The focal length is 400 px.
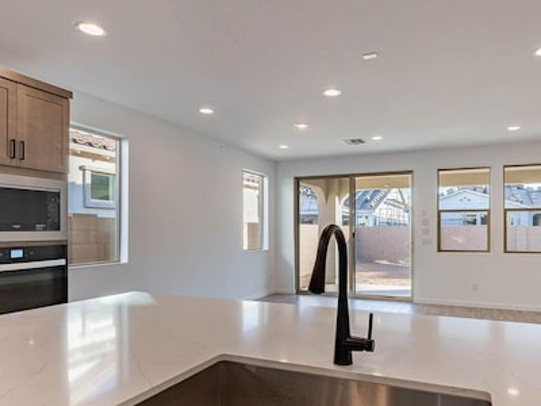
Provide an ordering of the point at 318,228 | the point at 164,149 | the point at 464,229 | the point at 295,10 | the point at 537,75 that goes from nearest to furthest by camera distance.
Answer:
the point at 295,10 → the point at 537,75 → the point at 164,149 → the point at 464,229 → the point at 318,228

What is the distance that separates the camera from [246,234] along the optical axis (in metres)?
6.75

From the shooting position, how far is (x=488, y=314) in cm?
519

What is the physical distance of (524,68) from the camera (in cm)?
303

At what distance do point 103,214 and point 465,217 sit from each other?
5.07 metres

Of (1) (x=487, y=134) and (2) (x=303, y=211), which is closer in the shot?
(1) (x=487, y=134)

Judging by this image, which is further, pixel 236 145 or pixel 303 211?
pixel 303 211

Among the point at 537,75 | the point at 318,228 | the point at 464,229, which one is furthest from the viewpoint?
the point at 318,228

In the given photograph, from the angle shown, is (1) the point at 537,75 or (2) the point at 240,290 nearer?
(1) the point at 537,75

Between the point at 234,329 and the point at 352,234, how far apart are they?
5668 millimetres

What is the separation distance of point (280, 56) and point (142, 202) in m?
2.42

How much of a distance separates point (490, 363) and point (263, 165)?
6.32m

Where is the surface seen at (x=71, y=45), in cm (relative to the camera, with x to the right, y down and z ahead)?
(-135, -108, 301)

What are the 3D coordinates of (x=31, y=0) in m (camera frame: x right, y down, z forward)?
(-1.30, -1.11, 2.45)

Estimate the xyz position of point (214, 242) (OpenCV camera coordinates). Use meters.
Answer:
(-0.77, 0.58, 5.78)

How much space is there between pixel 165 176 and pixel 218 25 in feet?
8.60

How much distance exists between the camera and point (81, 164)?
409cm

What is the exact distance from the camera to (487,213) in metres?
5.81

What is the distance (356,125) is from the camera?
4.87 m

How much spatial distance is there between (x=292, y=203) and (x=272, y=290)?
5.38 feet

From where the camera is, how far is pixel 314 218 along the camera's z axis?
7253 mm

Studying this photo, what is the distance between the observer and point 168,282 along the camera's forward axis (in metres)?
4.90

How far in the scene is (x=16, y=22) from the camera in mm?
2715
